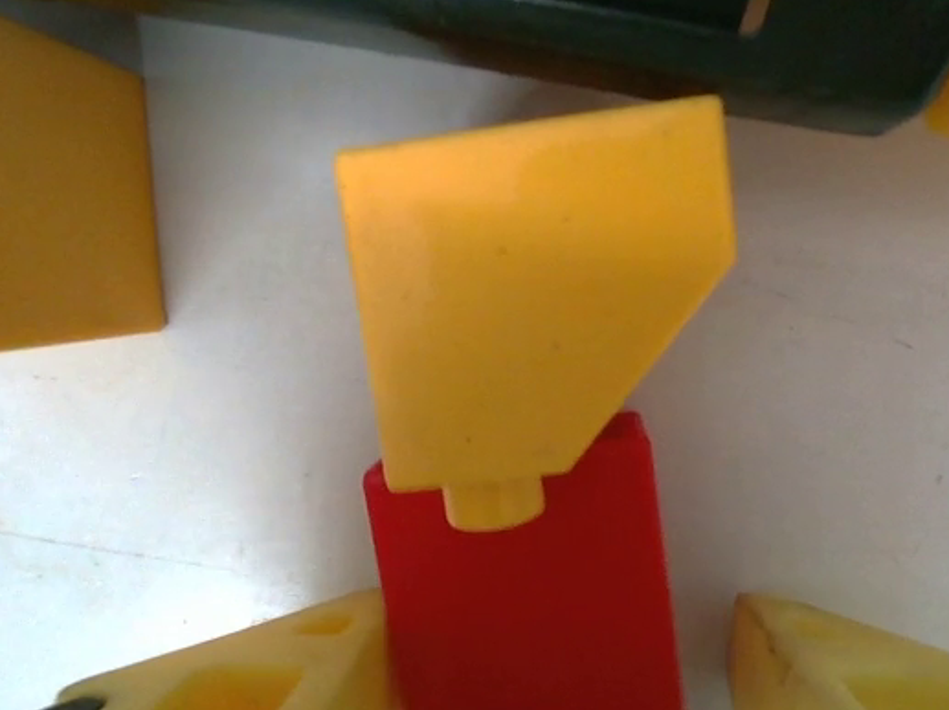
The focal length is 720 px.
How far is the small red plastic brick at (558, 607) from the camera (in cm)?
7.8
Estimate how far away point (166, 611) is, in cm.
9.7
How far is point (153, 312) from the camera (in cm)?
8.8
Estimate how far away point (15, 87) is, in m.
0.067
